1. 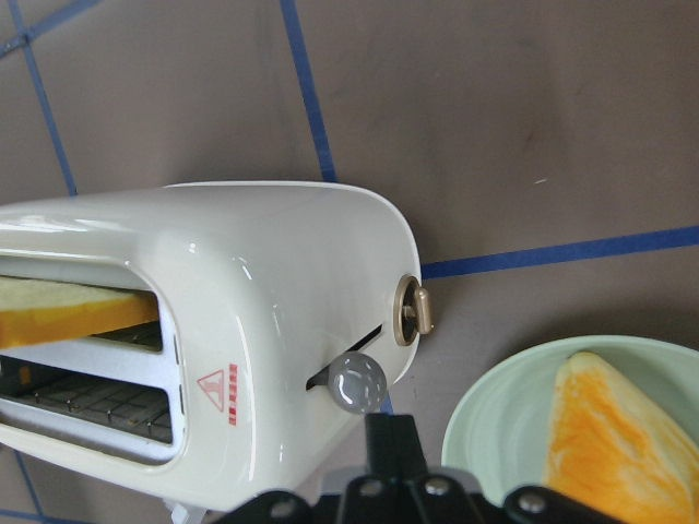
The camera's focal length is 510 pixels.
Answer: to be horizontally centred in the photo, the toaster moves right.
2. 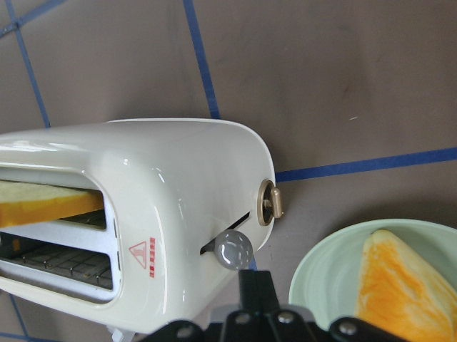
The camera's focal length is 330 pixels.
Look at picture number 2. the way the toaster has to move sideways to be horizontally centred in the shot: right.
